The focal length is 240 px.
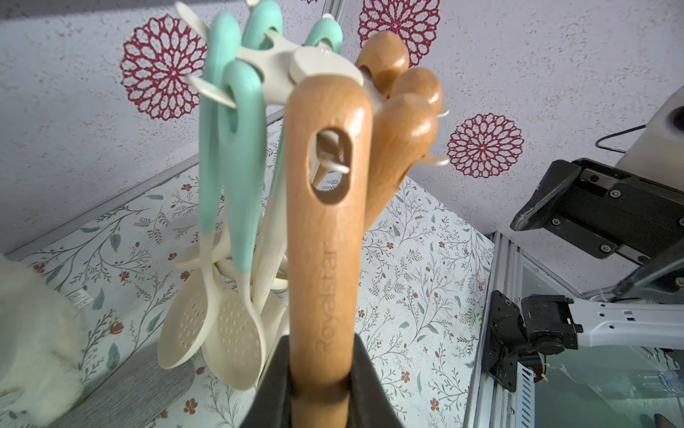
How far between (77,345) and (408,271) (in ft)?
1.835

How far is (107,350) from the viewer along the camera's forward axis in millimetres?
326

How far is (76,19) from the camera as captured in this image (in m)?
0.275

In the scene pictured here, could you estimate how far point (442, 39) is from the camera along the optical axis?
565 mm

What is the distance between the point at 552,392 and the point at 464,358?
0.214m

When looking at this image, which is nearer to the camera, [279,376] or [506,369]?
[279,376]

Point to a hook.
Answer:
(333, 163)

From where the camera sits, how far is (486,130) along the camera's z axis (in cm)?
61.8

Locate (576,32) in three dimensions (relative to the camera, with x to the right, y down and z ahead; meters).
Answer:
(0.474, -0.314, 0.448)

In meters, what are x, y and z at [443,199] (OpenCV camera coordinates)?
(0.395, -0.038, 0.796)

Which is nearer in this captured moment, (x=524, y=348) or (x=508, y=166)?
(x=524, y=348)

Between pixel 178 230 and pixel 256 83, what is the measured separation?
0.436 metres

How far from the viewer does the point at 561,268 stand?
707mm

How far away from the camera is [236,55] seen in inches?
3.22

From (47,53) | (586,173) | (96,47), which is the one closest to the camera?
(586,173)

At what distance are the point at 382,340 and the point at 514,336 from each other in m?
0.284

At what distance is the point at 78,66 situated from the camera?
0.990 feet

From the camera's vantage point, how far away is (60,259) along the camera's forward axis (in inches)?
14.17
